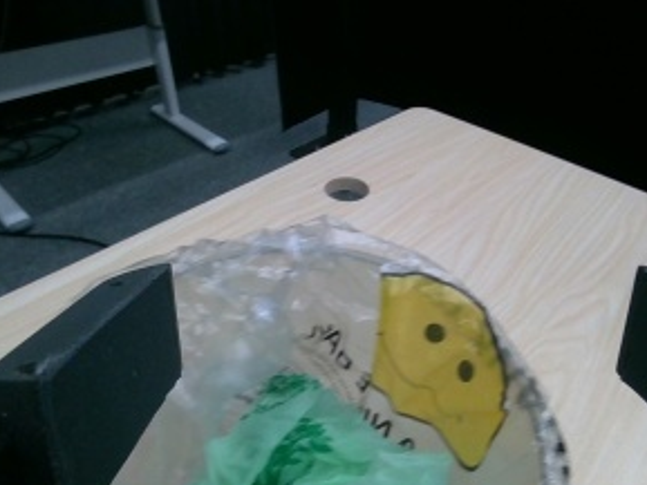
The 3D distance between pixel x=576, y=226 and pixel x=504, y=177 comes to 0.1 m.
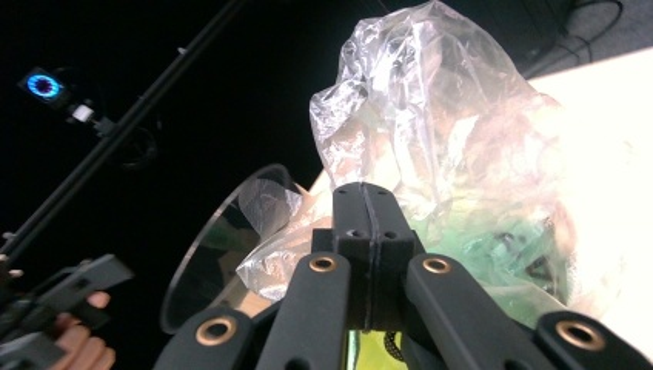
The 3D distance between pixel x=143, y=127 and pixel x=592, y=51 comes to 1.6 m.
